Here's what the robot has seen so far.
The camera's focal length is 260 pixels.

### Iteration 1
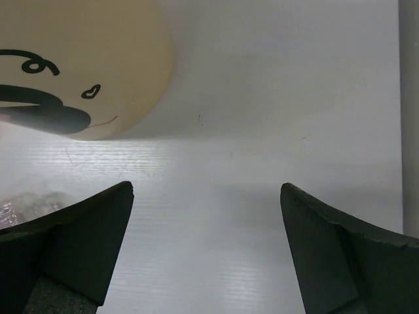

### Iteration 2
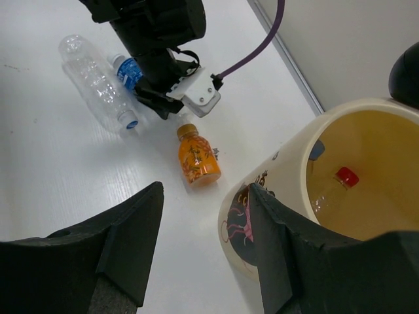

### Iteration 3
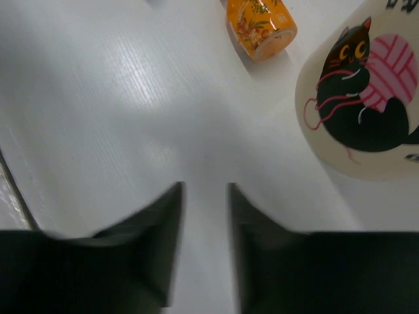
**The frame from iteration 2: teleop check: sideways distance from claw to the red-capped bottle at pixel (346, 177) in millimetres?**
Estimate: 193 mm right.

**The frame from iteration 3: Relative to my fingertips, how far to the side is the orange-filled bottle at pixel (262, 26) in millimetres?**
About 57 mm right.

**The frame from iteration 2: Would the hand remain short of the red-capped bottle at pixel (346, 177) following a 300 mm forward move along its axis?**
no

